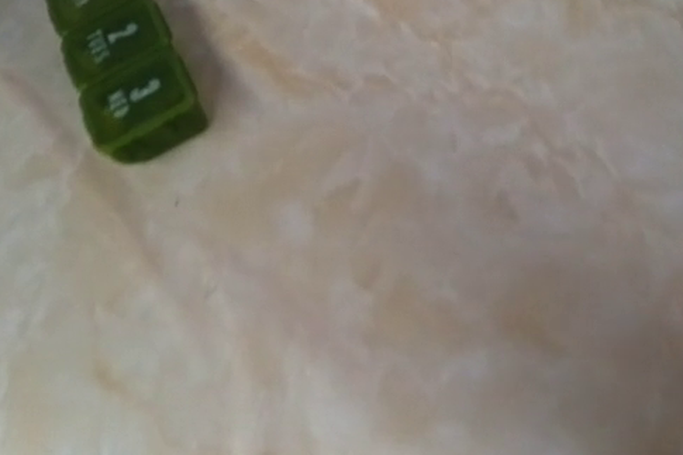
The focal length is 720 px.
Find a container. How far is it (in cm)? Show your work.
Position in the image: (126, 58)
Edges: (72, 82), (172, 38)
Apparent span = sqrt((172 - 72)^2 + (82 - 38)^2) = 109 px
Physical span: about 4.2 cm
Distance = focal length * physical span / apparent span = 720 * 4.2 / 109 = 27.7 cm
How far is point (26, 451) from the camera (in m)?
0.22
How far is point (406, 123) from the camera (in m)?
0.26
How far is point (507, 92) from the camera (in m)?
0.27
